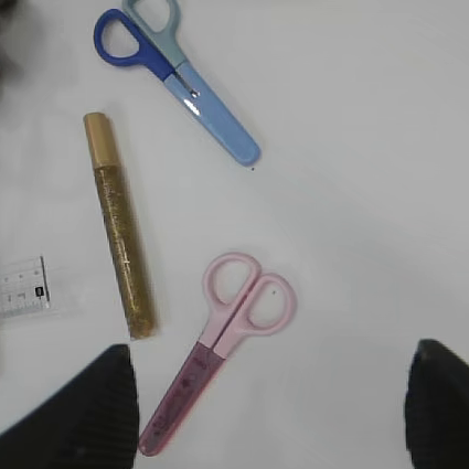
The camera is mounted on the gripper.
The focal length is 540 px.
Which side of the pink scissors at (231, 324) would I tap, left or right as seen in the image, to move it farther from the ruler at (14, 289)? left
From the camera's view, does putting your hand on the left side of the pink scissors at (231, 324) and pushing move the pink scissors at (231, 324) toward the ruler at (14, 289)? no
